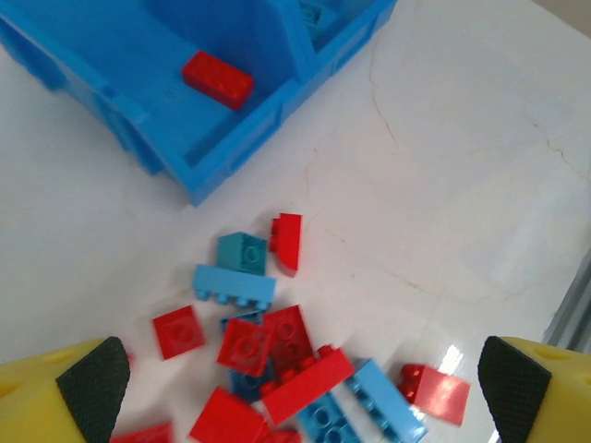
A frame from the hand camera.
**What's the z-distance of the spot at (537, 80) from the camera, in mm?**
433 mm

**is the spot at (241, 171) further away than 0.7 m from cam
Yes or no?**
no

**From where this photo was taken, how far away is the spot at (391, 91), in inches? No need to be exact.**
16 in

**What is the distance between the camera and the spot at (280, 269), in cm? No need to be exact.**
30 cm

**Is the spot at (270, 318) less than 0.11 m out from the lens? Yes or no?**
no

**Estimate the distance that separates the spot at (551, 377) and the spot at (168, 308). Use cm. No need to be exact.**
28 cm

